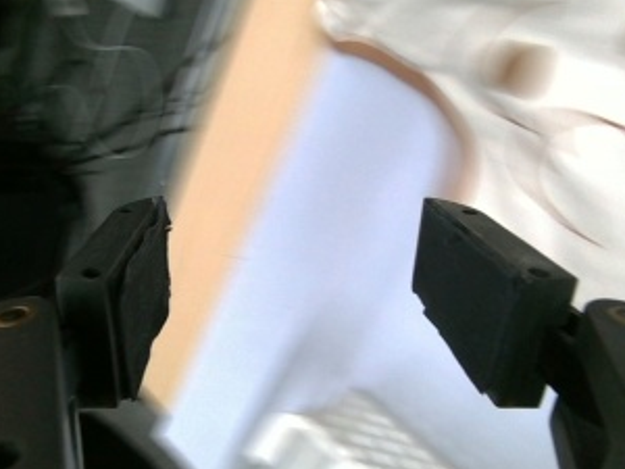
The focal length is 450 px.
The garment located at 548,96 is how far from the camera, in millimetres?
240 mm
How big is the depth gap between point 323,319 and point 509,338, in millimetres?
240 mm
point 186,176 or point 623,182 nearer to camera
Point 623,182
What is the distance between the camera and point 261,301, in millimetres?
341 mm
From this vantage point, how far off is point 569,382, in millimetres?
72 mm
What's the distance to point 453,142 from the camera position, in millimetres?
264 mm
